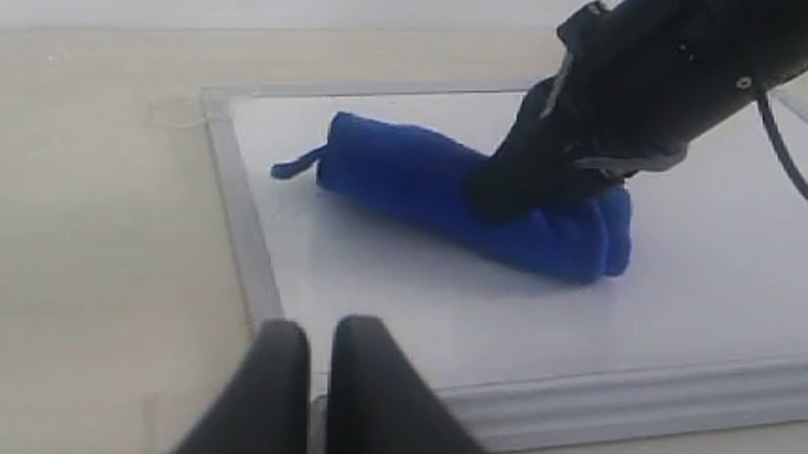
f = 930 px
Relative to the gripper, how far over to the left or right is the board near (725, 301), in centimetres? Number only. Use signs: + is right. +18.6
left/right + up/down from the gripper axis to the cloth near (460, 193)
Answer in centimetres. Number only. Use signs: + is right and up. [+6.3, -8.9]
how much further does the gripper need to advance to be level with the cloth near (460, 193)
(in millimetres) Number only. 312
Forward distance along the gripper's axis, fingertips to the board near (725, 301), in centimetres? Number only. 28.9
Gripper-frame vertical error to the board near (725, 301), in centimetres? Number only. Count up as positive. -13.4
